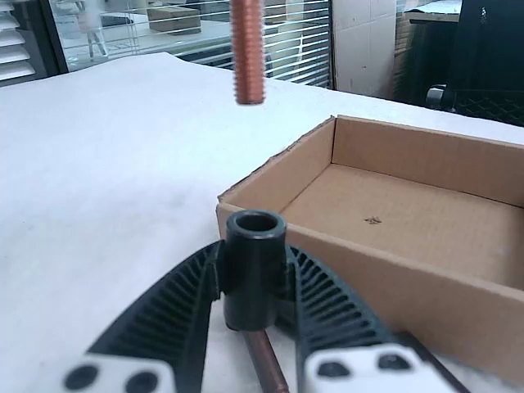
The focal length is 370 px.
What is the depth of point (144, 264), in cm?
20.7
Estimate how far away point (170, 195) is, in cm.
26.1
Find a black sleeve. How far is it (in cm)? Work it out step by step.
Pixel: (255, 265)
Edges: (251, 210), (251, 331)
Apparent span = 331 - 210 = 121 px
Real span: about 4.2 cm
Depth = focal length * real span / apparent span = 370 * 4.2 / 121 = 12.8 cm
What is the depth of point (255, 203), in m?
0.213
